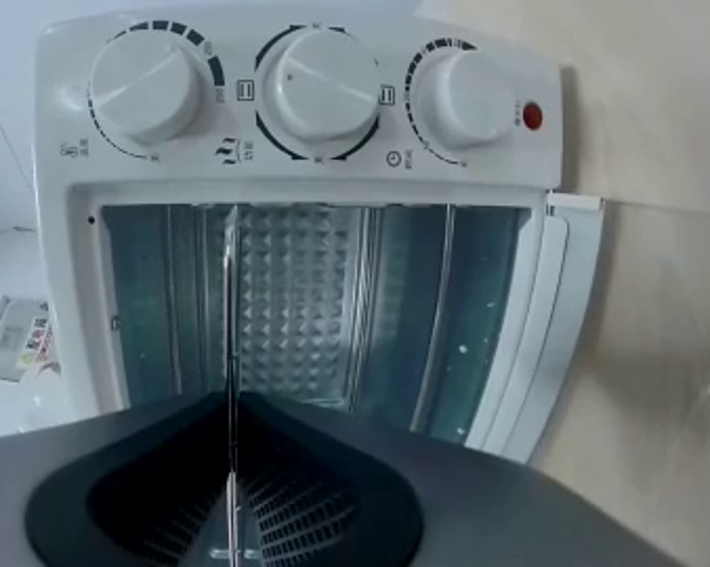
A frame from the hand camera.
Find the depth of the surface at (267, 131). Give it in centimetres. About 10.3 centimetres.
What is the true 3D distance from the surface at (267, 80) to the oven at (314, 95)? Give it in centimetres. Looks like 2.3 centimetres.
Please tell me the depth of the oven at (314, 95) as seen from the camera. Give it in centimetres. Somewhere near 9.0 centimetres.
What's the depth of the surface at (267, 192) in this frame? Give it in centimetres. Approximately 11.6 centimetres.
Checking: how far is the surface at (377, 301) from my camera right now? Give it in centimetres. It's about 39.8 centimetres away.
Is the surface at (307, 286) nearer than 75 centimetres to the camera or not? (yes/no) yes
